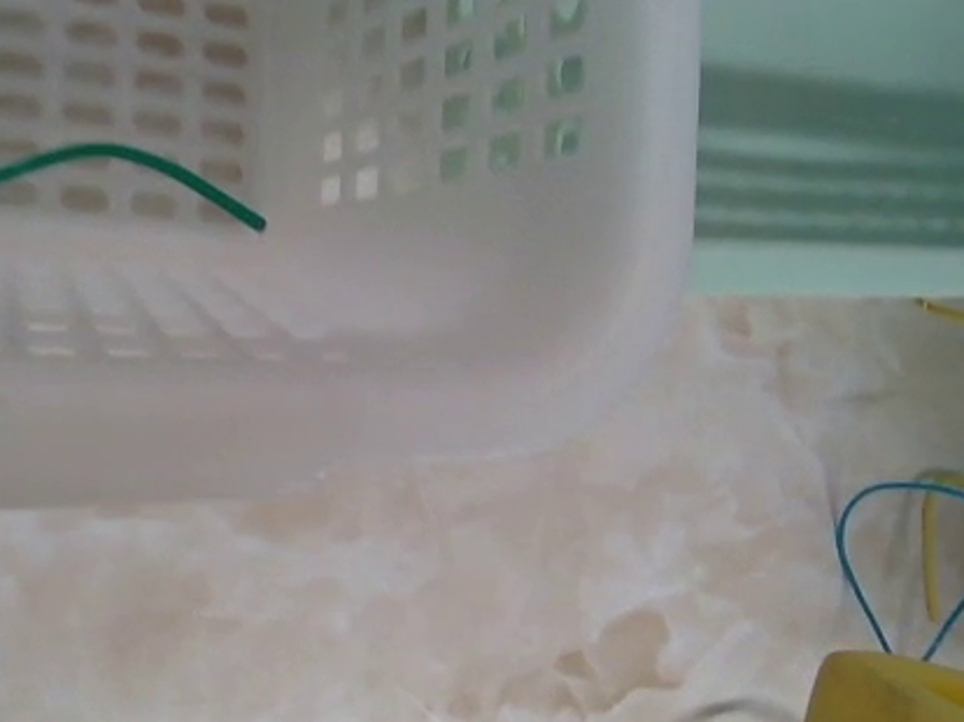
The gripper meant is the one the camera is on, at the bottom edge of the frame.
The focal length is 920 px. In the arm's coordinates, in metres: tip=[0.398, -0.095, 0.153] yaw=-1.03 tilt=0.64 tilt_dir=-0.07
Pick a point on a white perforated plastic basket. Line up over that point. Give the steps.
White perforated plastic basket: at (399, 12)
Going straight down, the gripper lands at: (132, 528)
Gap right in the picture ≈ 0.044 m
Gap up in the picture ≈ 0.112 m
Picture right, in the arm's axes = (cos(yaw), sin(yaw)) = (cos(-1.03), sin(-1.03)) = (0.515, -0.857)
Picture up, in the arm's axes = (-sin(yaw), cos(yaw)) = (0.857, 0.515)
Move = gap right · picture right + gap up · picture up = 0.044 · (0.515, -0.857) + 0.112 · (0.857, 0.515) = (0.119, 0.020) m
New position = tip + move = (0.398, -0.095) + (0.119, 0.020) = (0.517, -0.075) m
Distance to move = √(0.119² + 0.020²) = 0.121 m
Already lined up (within 0.02 m)? 0.121 ≥ 0.02, so no
